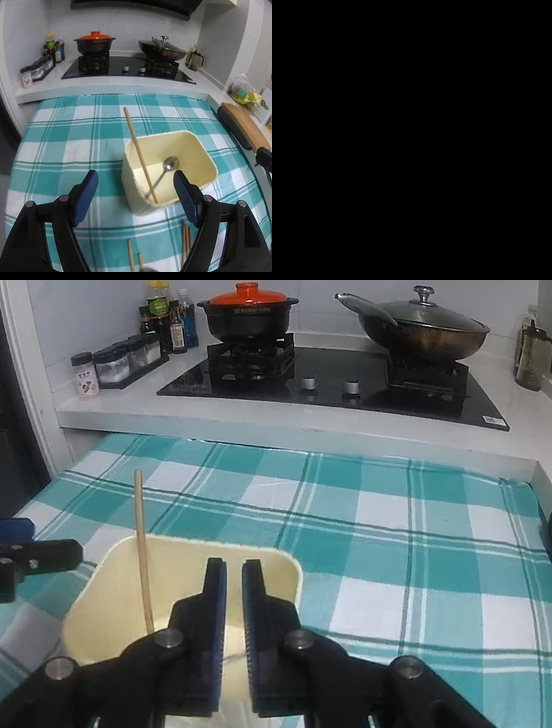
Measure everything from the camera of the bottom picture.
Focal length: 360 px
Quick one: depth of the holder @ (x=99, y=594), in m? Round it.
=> The depth is 0.26 m.
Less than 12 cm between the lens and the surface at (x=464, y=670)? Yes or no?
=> No
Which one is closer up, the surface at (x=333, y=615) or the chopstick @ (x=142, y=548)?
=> It looks like the chopstick @ (x=142, y=548) is nearer.
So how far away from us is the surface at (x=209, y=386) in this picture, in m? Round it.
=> 0.73 m or so.
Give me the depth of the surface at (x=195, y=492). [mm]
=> Maybe 538 mm.
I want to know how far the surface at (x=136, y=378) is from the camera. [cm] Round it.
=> 83 cm.
